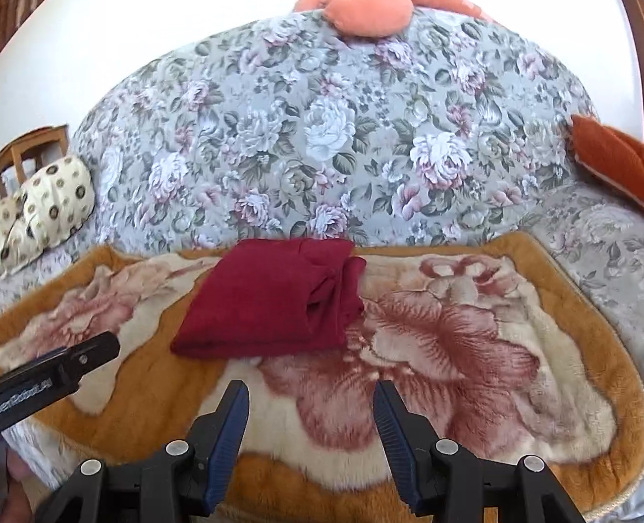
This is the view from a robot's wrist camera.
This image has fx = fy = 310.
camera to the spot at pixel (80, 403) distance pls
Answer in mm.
roughly 248 millimetres
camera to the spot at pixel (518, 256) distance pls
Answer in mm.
roughly 432 millimetres
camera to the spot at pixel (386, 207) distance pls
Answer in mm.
roughly 559 millimetres
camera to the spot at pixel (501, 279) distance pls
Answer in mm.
roughly 395 millimetres
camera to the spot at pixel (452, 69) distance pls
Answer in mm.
roughly 504 millimetres
